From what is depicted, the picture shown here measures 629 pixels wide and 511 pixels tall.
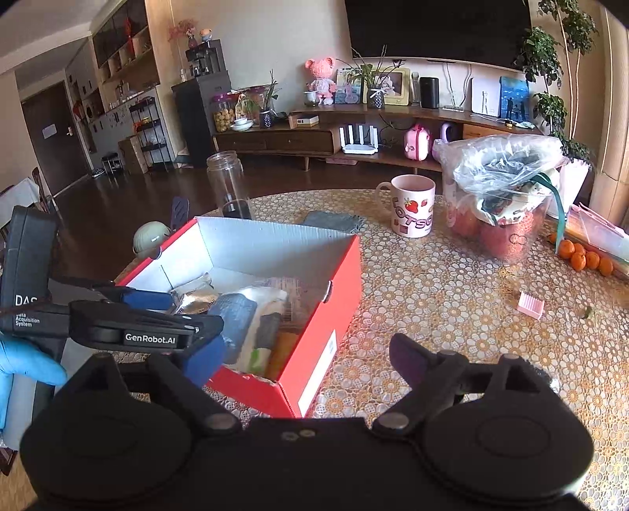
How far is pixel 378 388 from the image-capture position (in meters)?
0.30

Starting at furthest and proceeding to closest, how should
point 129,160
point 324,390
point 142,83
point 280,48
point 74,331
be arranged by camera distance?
1. point 129,160
2. point 142,83
3. point 280,48
4. point 324,390
5. point 74,331

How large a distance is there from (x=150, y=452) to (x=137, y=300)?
0.24 m

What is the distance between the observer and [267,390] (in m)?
0.23

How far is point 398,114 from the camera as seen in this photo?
1.52 m

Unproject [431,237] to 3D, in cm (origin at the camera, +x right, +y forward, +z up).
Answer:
(22.6, 50.6, 5.7)

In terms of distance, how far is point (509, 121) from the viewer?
4.055ft

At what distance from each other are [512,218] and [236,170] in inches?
18.77

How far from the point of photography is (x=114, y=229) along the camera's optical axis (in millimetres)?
2014

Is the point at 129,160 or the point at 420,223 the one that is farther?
the point at 129,160

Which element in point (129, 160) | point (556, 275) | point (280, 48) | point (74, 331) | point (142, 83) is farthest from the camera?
point (129, 160)

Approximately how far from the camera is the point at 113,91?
2913 millimetres

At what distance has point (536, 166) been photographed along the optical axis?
13.66 inches

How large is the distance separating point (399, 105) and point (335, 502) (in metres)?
2.05

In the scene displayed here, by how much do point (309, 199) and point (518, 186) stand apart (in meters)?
0.46

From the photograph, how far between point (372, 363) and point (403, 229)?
10.79 inches

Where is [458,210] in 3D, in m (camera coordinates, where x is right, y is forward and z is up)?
(0.255, 0.447, 0.100)

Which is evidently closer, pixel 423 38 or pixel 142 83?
pixel 423 38

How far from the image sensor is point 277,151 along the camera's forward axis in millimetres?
2104

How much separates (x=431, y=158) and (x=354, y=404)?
1726mm

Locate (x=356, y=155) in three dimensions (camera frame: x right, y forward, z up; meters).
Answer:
(0.324, 1.867, 0.769)

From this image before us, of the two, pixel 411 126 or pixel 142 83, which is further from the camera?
pixel 142 83

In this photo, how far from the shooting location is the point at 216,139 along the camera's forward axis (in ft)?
7.61
